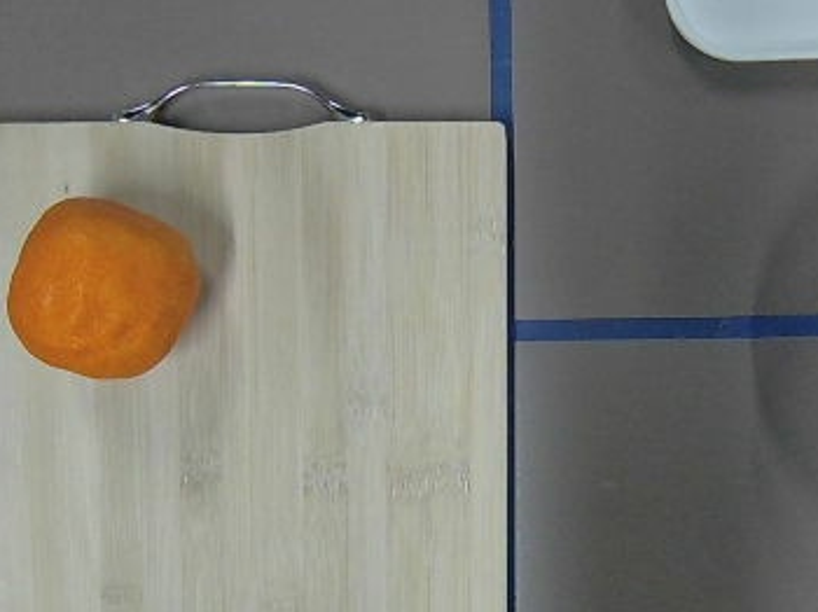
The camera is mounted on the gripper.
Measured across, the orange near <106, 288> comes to 3 inches.
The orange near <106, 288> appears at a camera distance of 17 inches.
